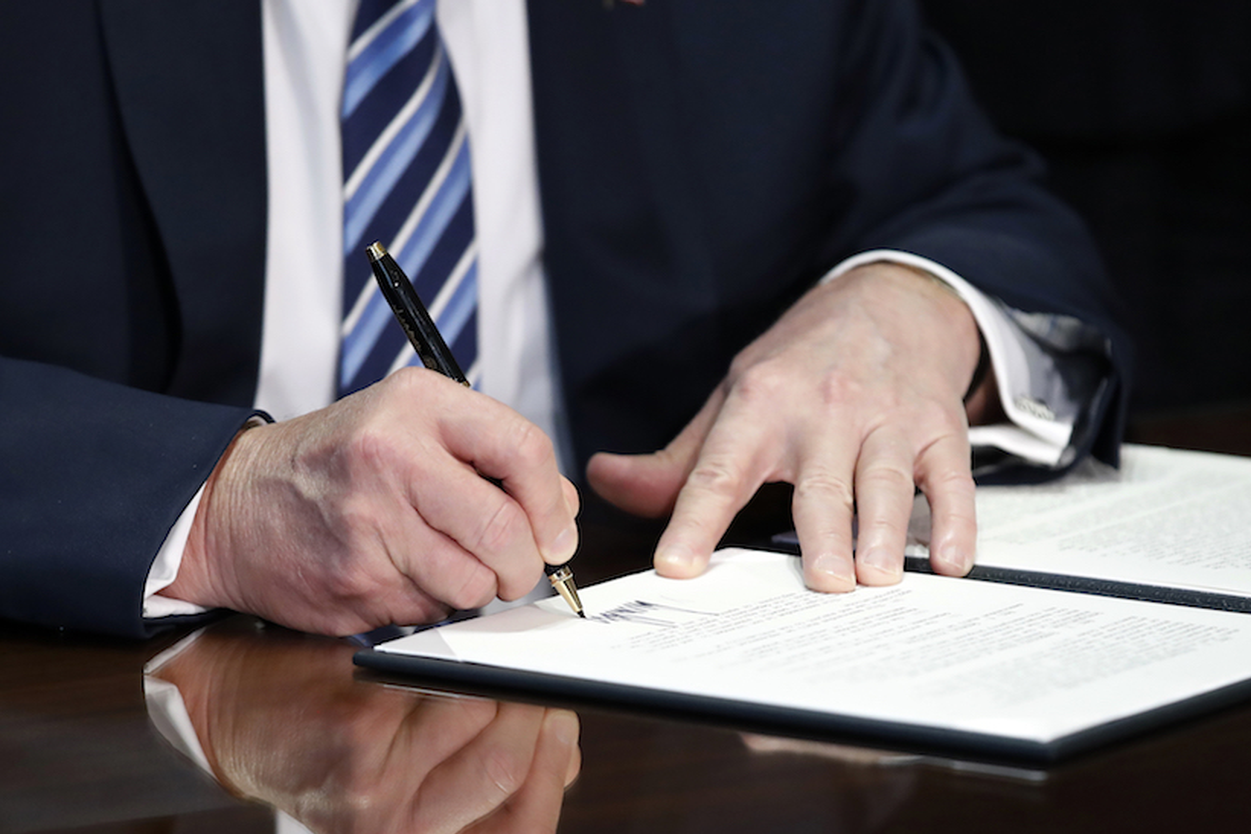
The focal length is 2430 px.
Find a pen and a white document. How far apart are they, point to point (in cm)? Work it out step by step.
Pen: pixel (447, 366), depth ≈ 85.9 cm
White document: pixel (886, 645), depth ≈ 75.0 cm
Difference across the image ≈ 17.7 cm
Depth difference = 85.9 - 75.0 = 10.9 cm
Total distance = √(difference across the image² + depth difference²) = √(17.7² + 10.9²) = 20.8 cm
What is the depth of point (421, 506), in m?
0.794
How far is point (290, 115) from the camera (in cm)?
107.6
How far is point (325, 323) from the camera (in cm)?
108.5
